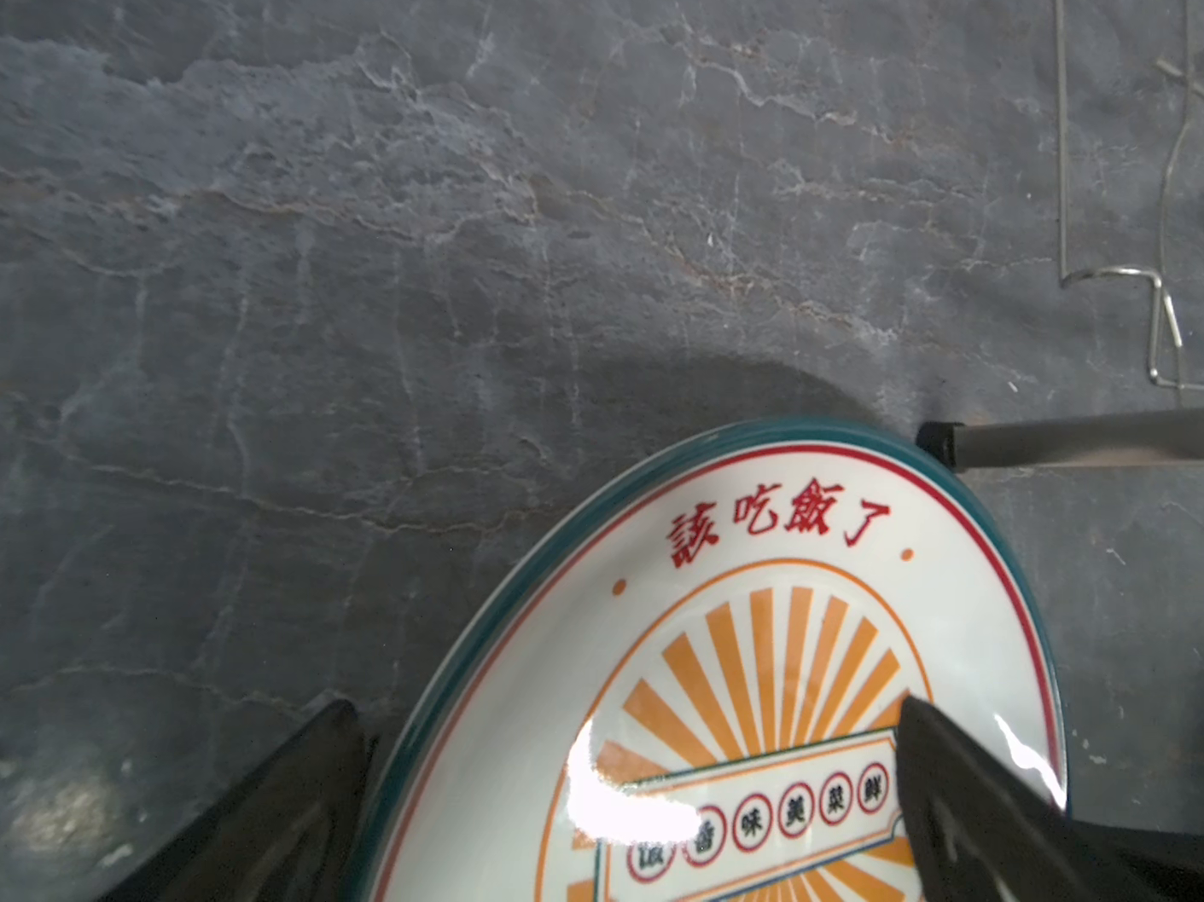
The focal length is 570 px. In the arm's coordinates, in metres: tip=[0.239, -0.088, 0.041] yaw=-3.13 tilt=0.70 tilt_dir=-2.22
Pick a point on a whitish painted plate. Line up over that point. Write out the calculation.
Whitish painted plate: pixel (647, 743)
Going straight down, the gripper lands at: (579, 682)
Offset right in the picture: about 0.018 m
Offset up in the picture: about -0.017 m
Picture right, in the arm's axes = (cos(yaw), sin(yaw)) = (cos(-3.13), sin(-3.13)) = (-1.000, -0.012)
Picture up, in the arm's axes = (-sin(yaw), cos(yaw)) = (0.012, -1.000)
Move = offset right * picture right + offset up * picture up = 0.018 * (-1.000, -0.012) + (-0.017) * (0.012, -1.000) = (-0.018, 0.017) m
New position = tip + move = (0.239, -0.088) + (-0.018, 0.017) = (0.221, -0.071) m
Distance to move = sqrt((-0.018)^2 + 0.017^2) = 0.025 m
Lined up to begin with (within 0.02 m)? 0.025 >= 0.02, so no
